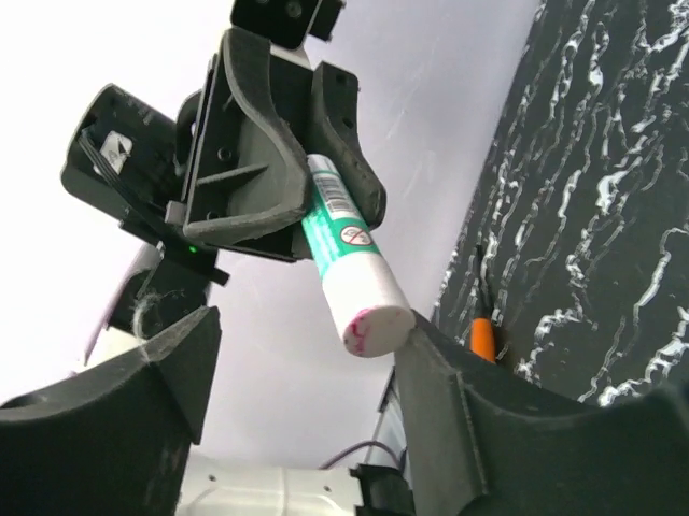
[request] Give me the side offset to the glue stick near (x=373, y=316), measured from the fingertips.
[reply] For the glue stick: 0.019 m right.
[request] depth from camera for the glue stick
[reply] Depth: 0.115 m.
